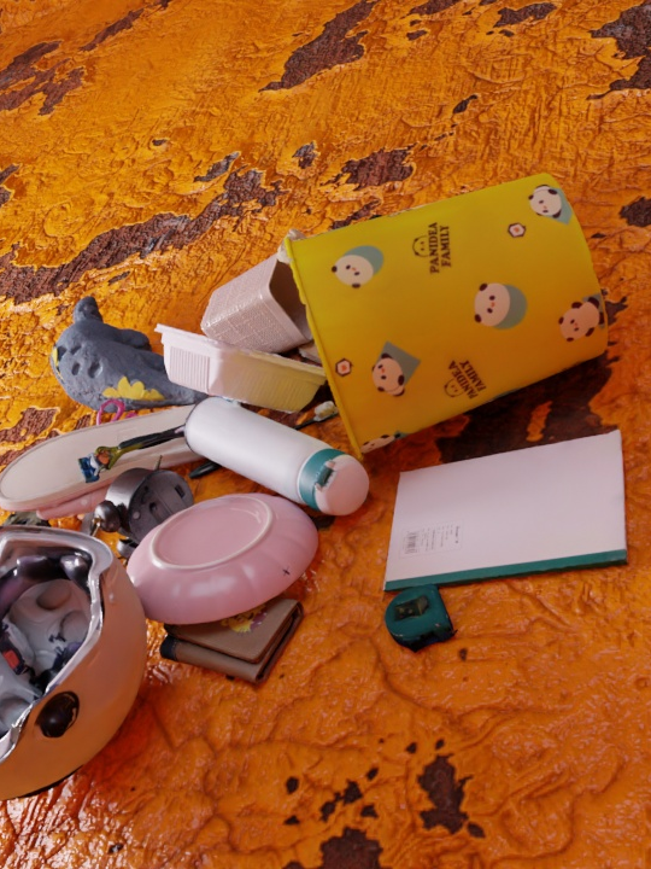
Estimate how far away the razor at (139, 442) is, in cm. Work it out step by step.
Edges: (83, 476), (180, 425)
Real span parallel to the image plane ≈ 12.0 cm
Span in the image = sqrt((180 - 83)^2 + (476 - 425)^2) = 110 px
Focal length ≈ 1110 px
Depth = focal length * real span / span in the image = 1110 * 12.0 / 110 = 121.1 cm
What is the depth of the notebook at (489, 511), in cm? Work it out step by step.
Edges: (391, 528), (625, 498)
Real span parallel to the image plane ≈ 20.8 cm
Span in the image = sqrt((625 - 391)^2 + (528 - 498)^2) = 236 px
Depth = focal length * real span / span in the image = 1110 * 20.8 / 236 = 97.8 cm
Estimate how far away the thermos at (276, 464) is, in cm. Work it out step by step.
Edges: (189, 414), (365, 499)
Real span parallel to the image plane ≈ 19.6 cm
Span in the image = sqrt((365 - 189)^2 + (499 - 414)^2) = 195 px
Depth = focal length * real span / span in the image = 1110 * 19.6 / 195 = 111.6 cm
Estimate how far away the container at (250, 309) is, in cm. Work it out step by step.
Edges: (201, 330), (299, 296)
Real span parallel to the image plane ≈ 12.4 cm
Span in the image = sqrt((299 - 201)^2 + (330 - 296)^2) = 104 px
Depth = focal length * real span / span in the image = 1110 * 12.4 / 104 = 132.3 cm
